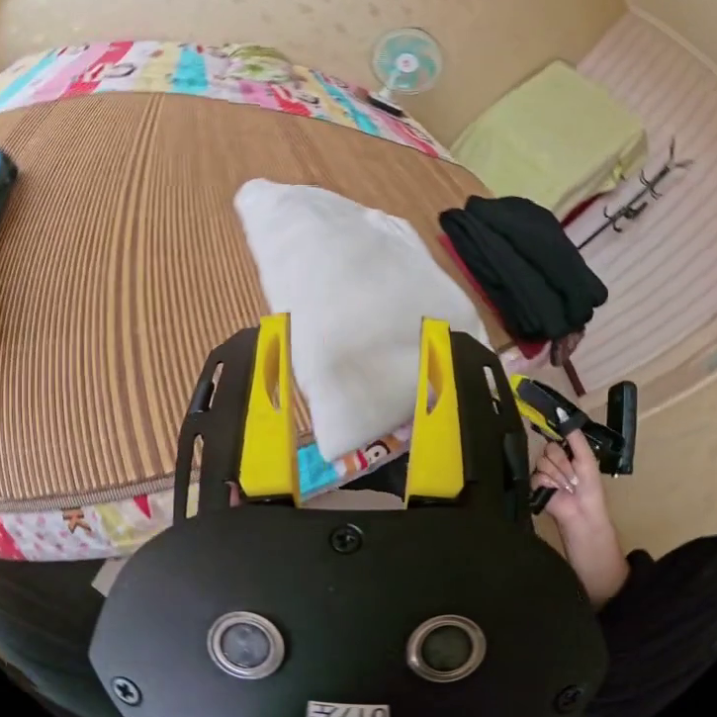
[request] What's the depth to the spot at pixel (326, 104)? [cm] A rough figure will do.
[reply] 67cm.
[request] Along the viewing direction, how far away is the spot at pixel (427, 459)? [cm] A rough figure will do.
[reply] 7cm.
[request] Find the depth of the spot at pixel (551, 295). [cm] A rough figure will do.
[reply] 42cm.
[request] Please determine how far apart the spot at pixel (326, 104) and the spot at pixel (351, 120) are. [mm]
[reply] 116mm.
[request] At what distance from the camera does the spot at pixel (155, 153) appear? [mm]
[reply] 273mm.
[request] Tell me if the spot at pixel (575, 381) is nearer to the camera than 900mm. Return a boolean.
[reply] False
